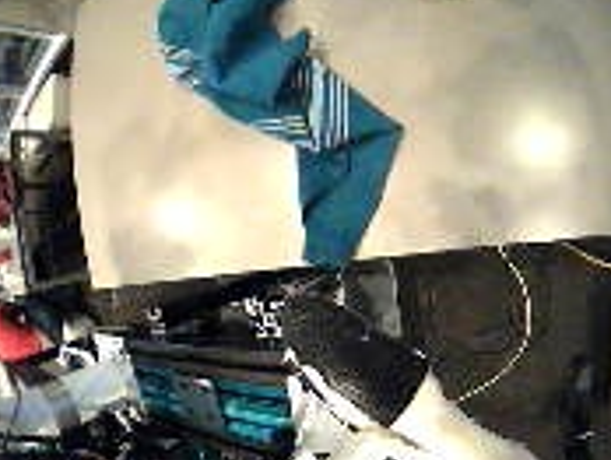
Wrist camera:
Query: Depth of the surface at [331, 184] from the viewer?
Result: Around 296 millimeters
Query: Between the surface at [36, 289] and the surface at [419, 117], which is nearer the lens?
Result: The surface at [419, 117]
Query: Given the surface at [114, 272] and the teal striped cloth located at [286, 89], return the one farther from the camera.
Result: The surface at [114, 272]
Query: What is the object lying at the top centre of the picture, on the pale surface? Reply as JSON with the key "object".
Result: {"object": "teal cloth with light stripes"}
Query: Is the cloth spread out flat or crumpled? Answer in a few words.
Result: Crumpled, not flat.
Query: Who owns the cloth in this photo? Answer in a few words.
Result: Can't tell from the photo.
